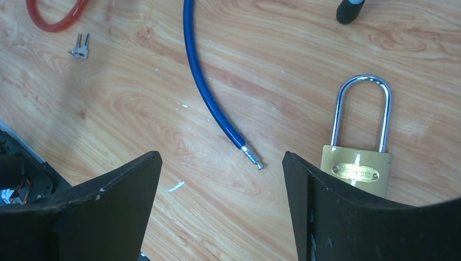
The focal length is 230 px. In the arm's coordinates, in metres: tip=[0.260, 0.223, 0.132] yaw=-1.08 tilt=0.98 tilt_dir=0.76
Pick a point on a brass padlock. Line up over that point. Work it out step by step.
Brass padlock: pixel (359, 166)
Spot straight below the gripper: (264, 150)
Gap right in the image ≈ 0.091 m
Gap up in the image ≈ -0.012 m
Image right, in the arm's axes = (cos(yaw), sin(yaw)) = (cos(-1.08), sin(-1.08)) = (0.471, -0.882)
Image up, in the arm's axes = (-sin(yaw), cos(yaw)) = (0.882, 0.471)
Move = gap right * image right + gap up * image up = 0.091 * (0.471, -0.882) + (-0.012) * (0.882, 0.471) = (0.032, -0.086) m
Target = tip + move = (0.260, 0.223) + (0.032, -0.086) = (0.292, 0.137) m
Distance to move = sqrt(0.032^2 + (-0.086)^2) = 0.092 m
Lined up already (within 0.02 m)? 0.092 >= 0.02, so no
